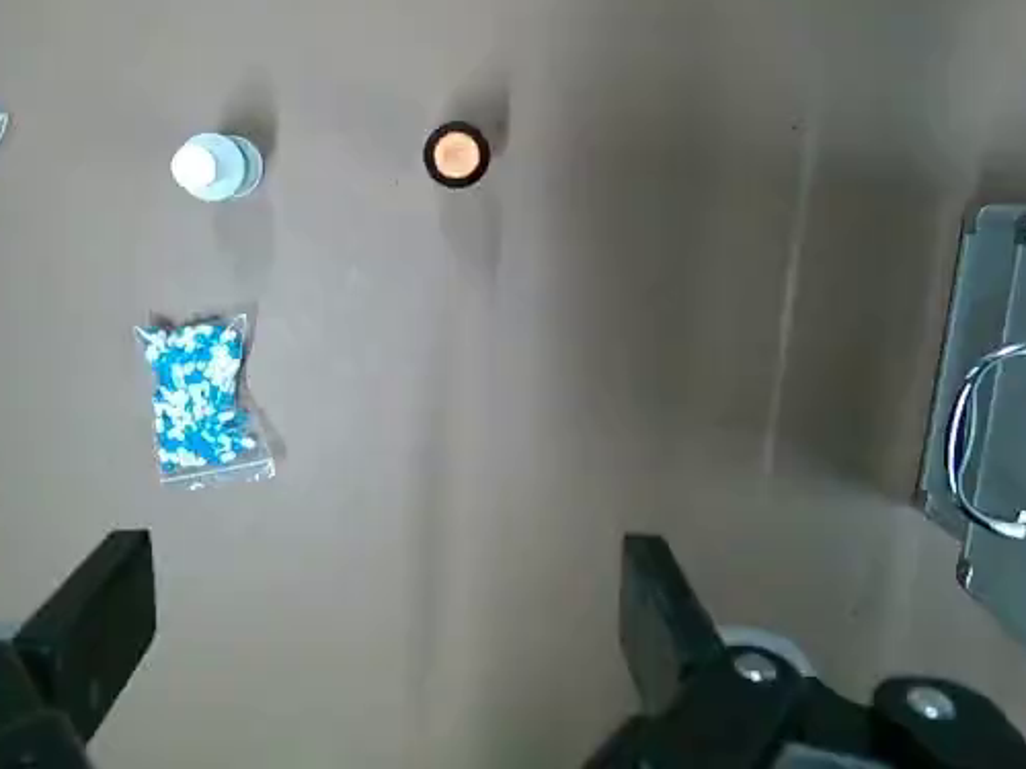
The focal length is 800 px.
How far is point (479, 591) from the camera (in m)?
0.656
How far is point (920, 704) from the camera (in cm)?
8.9
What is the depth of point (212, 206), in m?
0.611
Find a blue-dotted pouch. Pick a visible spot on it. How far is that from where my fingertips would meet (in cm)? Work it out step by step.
Where the fingertips would meet: pixel (392, 546), depth ≈ 15.6 cm
Blue-dotted pouch: pixel (210, 431), depth ≈ 62.8 cm
Forward = object depth - fingertip depth = 62.8 - 15.6 = 47.2 cm
Right of the fingertips ≈ -16.9 cm
Down from the fingertips ≈ 6.3 cm
Straight-line distance = √(forward² + right² + down²) = √(47.2² + (-16.9)² + 6.3²) = 50.5 cm
